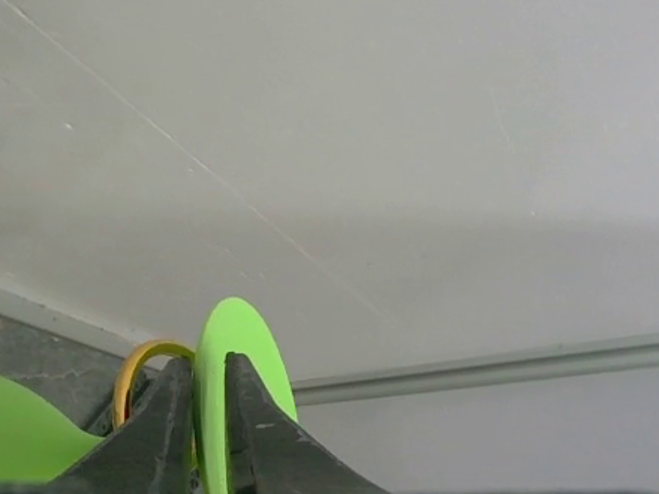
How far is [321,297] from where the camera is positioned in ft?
1.883

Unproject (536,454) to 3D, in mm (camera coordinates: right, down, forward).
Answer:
(225, 230, 744)

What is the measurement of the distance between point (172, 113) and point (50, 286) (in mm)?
258

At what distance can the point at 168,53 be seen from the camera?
11.53 inches

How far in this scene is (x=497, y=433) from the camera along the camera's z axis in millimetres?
767

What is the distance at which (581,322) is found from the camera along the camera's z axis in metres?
0.676

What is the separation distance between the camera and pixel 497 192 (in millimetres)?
434

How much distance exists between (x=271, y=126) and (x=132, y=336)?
0.363 metres

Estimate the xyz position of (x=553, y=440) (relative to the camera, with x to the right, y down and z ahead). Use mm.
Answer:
(241, 214, 744)

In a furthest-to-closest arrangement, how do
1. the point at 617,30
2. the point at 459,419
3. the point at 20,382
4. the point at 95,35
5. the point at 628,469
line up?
the point at 459,419, the point at 628,469, the point at 20,382, the point at 617,30, the point at 95,35

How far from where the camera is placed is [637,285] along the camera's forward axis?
1.930 feet

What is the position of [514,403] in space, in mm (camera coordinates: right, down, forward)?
(208, 180, 773)

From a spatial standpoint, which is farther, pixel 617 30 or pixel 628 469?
pixel 628 469

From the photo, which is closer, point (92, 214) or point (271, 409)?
point (271, 409)

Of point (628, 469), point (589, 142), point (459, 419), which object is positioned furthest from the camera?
point (459, 419)

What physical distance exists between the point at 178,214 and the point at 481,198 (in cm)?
19.7

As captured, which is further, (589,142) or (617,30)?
(589,142)

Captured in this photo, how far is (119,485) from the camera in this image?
72 millimetres

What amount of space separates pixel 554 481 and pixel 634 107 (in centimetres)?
49.3

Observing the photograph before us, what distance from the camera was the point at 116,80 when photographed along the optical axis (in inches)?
11.99

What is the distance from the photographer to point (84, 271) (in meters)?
0.495

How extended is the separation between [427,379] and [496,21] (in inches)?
22.33

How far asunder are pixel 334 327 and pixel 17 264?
0.311m
